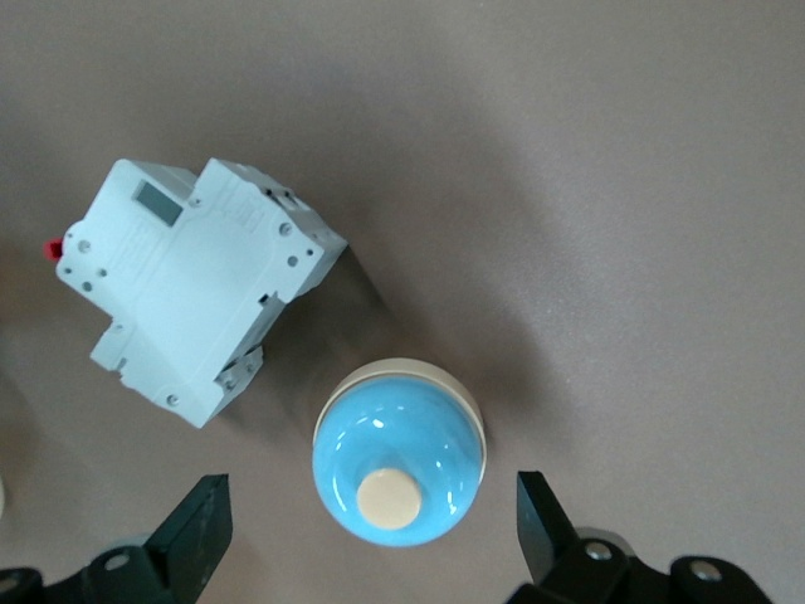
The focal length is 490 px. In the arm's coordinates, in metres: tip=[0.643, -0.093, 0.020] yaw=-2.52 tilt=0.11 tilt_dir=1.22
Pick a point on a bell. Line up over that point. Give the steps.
Bell: pixel (399, 466)
Spot straight below the gripper: (373, 481)
Offset right in the image: about 0.010 m
Offset up in the image: about 0.012 m
Image right, in the arm's axes = (cos(yaw), sin(yaw)) = (cos(-2.52), sin(-2.52)) = (-0.813, -0.582)
Image up, in the arm's axes = (-sin(yaw), cos(yaw)) = (0.582, -0.813)
Move = offset right * image right + offset up * image up = 0.010 * (-0.813, -0.582) + 0.012 * (0.582, -0.813) = (-0.001, -0.016) m
Goal = tip + move = (0.643, -0.093) + (-0.001, -0.016) = (0.642, -0.109) m
Length of the move = sqrt((-0.001)^2 + (-0.016)^2) = 0.016 m
Already lined up (within 0.02 m)? 0.016 < 0.02, so yes
